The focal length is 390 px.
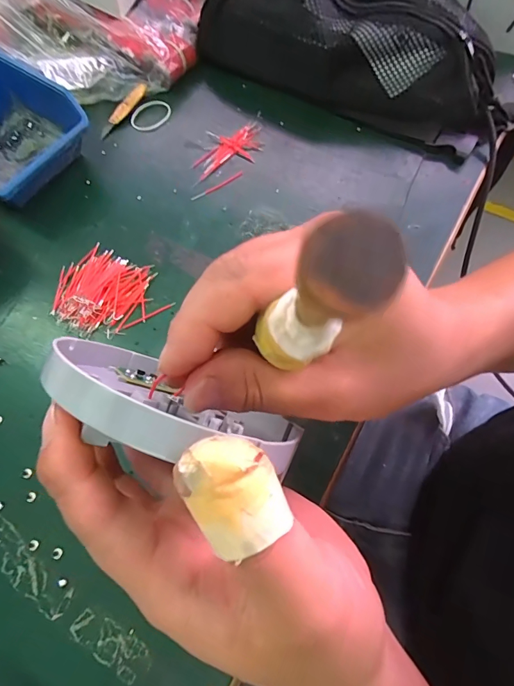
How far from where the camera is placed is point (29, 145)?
15.49 inches

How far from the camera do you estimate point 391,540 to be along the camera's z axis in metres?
0.34

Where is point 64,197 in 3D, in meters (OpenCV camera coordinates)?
(-0.183, -0.139, 0.375)

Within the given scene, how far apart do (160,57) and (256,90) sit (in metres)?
0.10

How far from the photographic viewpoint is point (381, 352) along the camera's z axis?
0.466ft

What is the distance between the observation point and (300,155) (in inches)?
14.60

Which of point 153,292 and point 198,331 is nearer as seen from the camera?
point 198,331

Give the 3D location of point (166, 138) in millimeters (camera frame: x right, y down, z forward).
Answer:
(-89, -202, 388)

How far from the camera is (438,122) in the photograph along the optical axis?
0.36 m

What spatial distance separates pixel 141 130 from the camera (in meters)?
0.40

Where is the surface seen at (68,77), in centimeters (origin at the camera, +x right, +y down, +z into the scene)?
(-17.6, -24.8, 36.7)

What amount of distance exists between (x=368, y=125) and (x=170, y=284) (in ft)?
0.81

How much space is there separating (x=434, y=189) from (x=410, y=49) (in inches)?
4.80

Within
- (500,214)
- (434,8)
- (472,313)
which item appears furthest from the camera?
(500,214)

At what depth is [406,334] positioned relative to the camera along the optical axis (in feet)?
0.48

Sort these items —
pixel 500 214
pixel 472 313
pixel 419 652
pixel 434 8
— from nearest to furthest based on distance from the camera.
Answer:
pixel 472 313 → pixel 419 652 → pixel 434 8 → pixel 500 214

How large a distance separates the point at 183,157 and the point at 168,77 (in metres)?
0.10

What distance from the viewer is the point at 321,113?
0.39 metres

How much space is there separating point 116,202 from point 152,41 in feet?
0.56

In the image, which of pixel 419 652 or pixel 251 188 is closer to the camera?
pixel 419 652

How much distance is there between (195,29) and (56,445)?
454mm

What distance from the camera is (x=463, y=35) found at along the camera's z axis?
1.099ft

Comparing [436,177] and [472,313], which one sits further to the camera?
[436,177]
